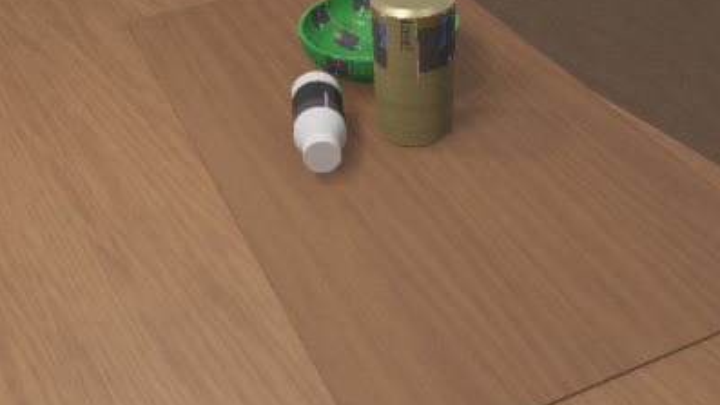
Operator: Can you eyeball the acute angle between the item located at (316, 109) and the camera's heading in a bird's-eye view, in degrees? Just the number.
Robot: 2
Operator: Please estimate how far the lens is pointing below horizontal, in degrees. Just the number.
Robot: 38
